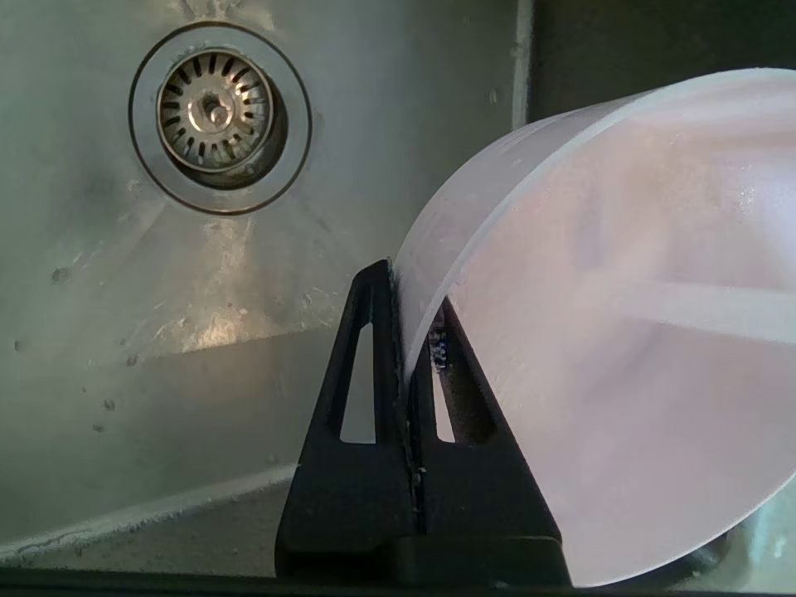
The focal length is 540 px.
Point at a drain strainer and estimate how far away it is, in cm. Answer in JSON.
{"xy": [218, 106], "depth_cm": 35.1}
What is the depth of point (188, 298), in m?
0.37
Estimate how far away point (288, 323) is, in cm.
40.1
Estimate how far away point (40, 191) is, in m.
0.32
